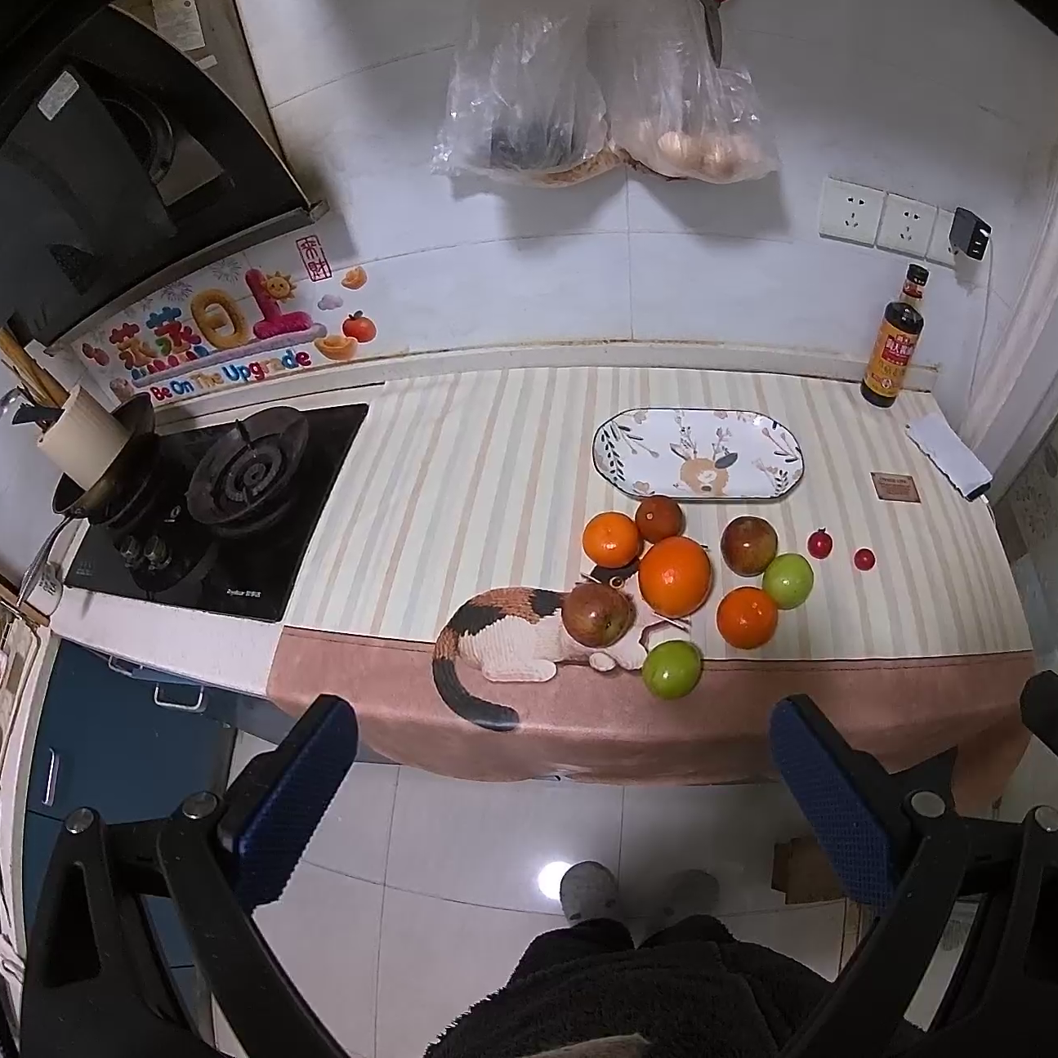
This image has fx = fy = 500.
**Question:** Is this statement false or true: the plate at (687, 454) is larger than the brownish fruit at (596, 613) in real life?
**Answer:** True

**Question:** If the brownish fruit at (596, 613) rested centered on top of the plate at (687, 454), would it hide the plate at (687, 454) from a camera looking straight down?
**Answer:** No

